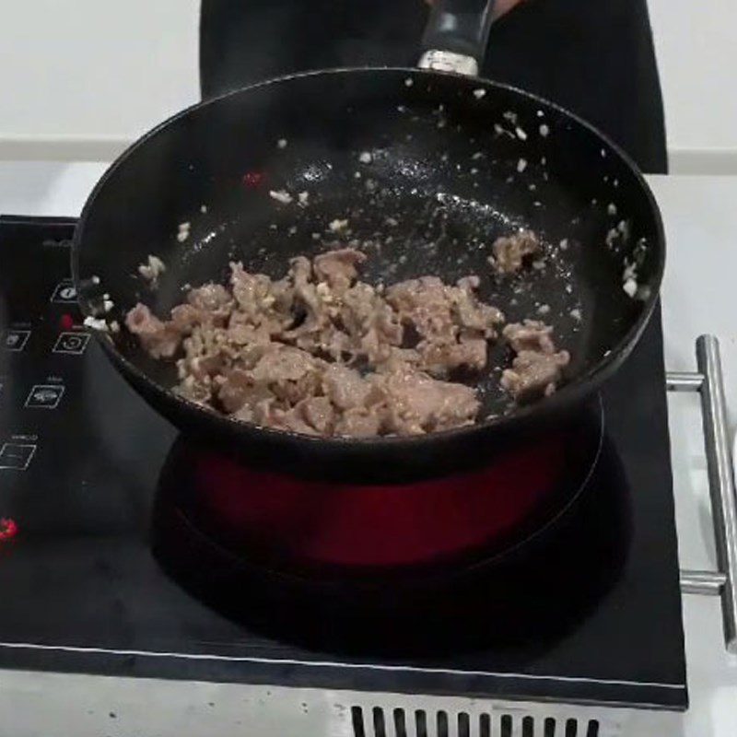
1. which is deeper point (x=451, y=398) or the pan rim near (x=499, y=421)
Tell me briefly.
Point (x=451, y=398) is farther.
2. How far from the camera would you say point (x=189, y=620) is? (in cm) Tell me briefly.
Estimated at 85.1 centimetres.
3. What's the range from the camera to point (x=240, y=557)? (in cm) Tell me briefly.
Point (x=240, y=557) sits about 87.8 centimetres away.
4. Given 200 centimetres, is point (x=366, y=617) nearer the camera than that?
yep
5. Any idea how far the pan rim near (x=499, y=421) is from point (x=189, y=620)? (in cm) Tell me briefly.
About 19.0 centimetres apart.
